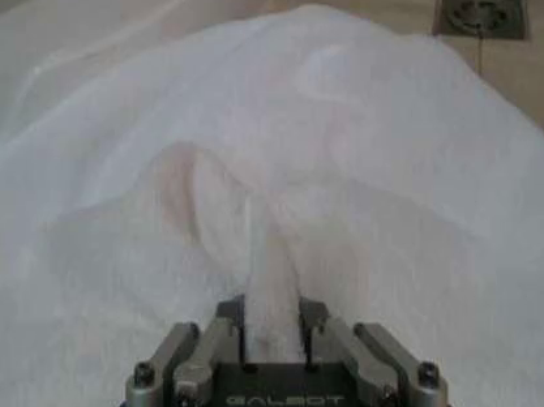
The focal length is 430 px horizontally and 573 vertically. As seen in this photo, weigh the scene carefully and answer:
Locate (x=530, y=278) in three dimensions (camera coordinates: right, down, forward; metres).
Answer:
(0.128, 0.028, 0.219)

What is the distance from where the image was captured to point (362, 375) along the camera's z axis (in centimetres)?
13.1

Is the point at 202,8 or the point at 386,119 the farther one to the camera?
the point at 202,8

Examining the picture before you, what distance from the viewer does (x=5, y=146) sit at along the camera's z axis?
34.6 centimetres

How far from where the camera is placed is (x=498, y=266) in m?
0.224

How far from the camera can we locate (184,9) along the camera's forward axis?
0.429 m

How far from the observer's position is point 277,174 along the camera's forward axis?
0.268 meters

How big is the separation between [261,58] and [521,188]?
0.184 meters

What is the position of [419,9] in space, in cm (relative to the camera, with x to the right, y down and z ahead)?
(15.8, -15.6, 45.5)

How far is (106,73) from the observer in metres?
0.376

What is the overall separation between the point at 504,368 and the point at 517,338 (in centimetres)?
1.6

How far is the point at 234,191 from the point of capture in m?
0.236

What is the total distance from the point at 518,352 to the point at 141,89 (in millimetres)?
308

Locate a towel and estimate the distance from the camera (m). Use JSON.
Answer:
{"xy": [272, 183], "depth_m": 0.263}

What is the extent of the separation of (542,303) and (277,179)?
0.145m

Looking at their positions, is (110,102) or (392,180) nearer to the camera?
(392,180)

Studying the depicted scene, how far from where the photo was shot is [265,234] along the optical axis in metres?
0.211

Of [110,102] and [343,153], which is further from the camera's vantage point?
[110,102]
